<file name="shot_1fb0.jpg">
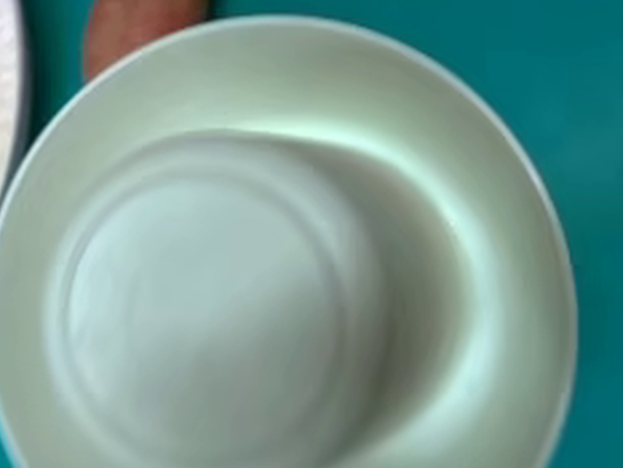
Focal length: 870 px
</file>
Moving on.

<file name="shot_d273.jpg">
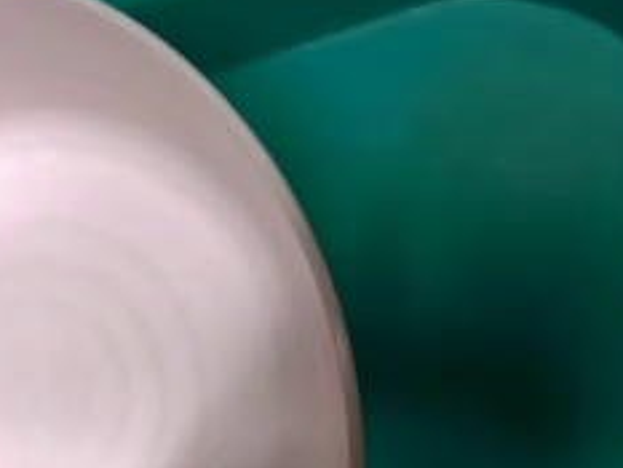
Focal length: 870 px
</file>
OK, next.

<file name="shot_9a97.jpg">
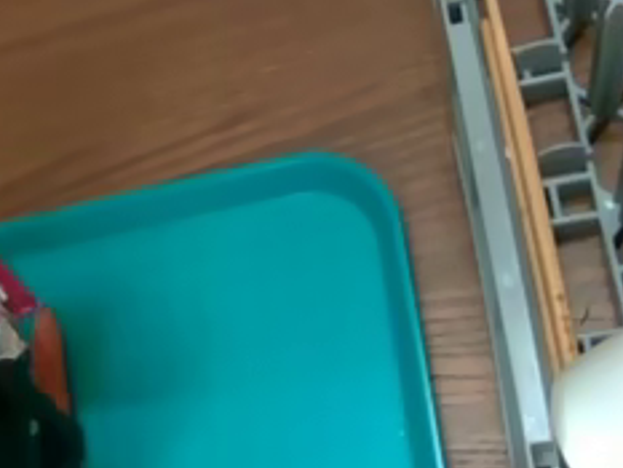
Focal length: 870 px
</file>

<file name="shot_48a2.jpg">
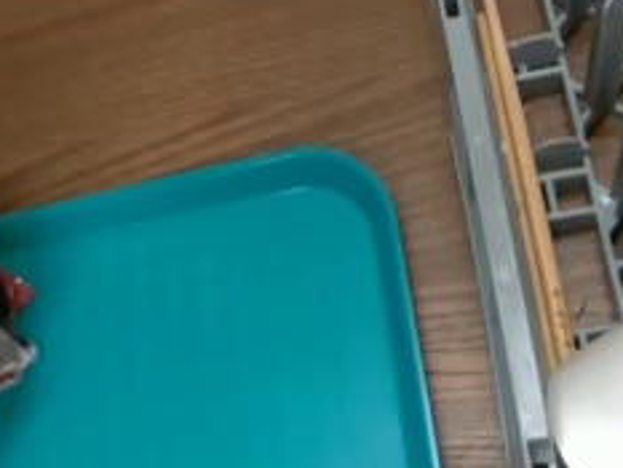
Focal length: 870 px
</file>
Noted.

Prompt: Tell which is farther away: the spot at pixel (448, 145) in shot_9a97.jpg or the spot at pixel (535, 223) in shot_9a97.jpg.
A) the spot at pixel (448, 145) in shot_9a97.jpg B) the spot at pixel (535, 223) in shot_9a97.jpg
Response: A

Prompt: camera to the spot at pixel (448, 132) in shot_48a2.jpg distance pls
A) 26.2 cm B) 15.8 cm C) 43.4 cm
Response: C

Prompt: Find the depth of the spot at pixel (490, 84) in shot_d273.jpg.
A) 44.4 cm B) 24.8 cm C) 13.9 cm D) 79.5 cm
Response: C

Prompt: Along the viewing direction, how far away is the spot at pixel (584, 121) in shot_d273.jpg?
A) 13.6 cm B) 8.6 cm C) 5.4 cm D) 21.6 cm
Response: A

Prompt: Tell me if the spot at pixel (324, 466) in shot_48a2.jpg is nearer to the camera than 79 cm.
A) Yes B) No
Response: A

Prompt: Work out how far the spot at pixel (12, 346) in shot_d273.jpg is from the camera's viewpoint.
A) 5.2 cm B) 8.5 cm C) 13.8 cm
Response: C

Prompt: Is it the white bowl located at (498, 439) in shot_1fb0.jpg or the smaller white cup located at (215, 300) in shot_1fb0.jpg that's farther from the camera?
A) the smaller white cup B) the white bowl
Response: B

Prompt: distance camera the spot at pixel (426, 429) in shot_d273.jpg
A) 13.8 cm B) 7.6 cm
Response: A

